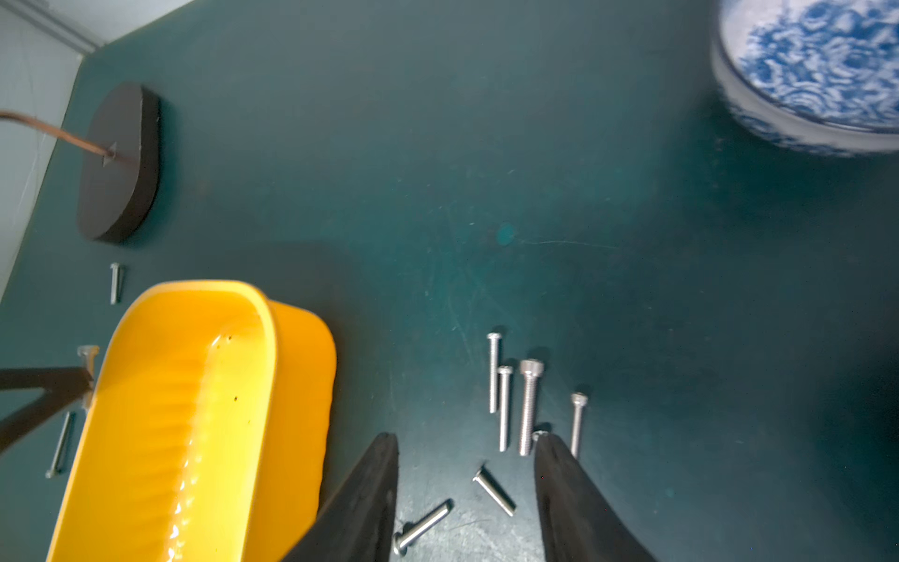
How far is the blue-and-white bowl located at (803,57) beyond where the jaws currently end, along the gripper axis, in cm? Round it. ~10 cm
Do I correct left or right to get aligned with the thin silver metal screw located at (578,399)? right
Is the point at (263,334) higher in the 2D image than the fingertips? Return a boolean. true
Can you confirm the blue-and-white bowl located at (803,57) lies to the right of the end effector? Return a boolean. true
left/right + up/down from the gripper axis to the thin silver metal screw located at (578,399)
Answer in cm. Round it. 7 cm to the right; 4 cm down
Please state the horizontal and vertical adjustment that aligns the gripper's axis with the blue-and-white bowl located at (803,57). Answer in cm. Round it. 15 cm to the right; 11 cm up
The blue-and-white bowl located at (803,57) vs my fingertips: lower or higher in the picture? higher
